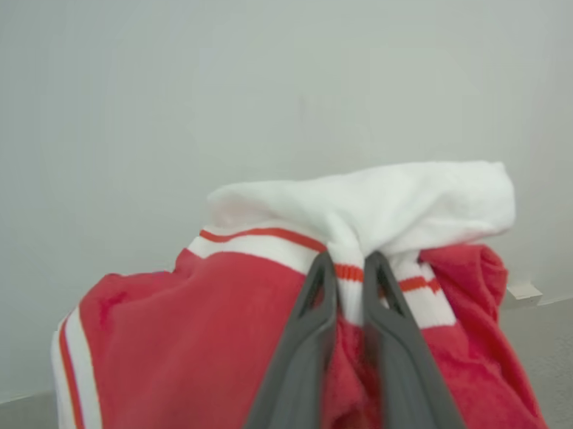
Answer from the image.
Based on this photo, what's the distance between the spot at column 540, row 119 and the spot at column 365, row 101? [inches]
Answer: 12.9 in
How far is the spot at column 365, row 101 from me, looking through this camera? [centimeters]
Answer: 51.1 cm
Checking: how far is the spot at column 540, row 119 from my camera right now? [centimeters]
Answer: 57.0 cm
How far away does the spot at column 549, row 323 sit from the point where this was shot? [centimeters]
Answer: 51.3 cm
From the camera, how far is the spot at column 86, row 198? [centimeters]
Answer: 51.7 cm
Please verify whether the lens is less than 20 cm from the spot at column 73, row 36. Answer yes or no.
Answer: no
